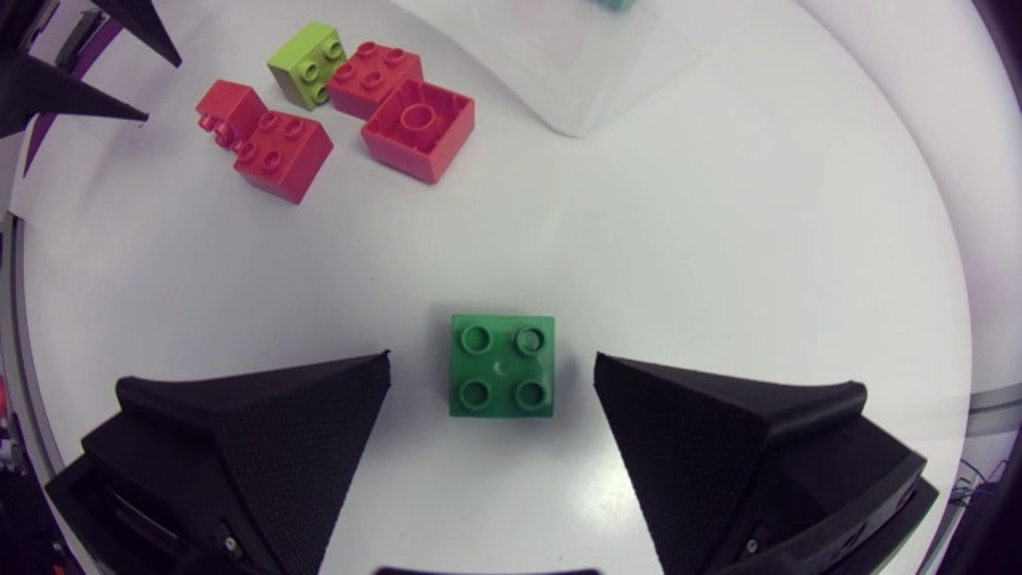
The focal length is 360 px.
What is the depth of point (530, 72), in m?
0.160
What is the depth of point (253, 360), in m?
0.119
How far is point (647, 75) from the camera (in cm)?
16.5
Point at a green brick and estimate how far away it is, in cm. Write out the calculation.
Pixel: (502, 344)
Opposite edges: (451, 365), (553, 368)
Apparent size = sqrt((553 - 451)^2 + (368 - 365)^2) = 102 px
Actual size: about 3.0 cm
Distance = focal length * actual size / apparent size = 360 * 3.0 / 102 = 10.6 cm
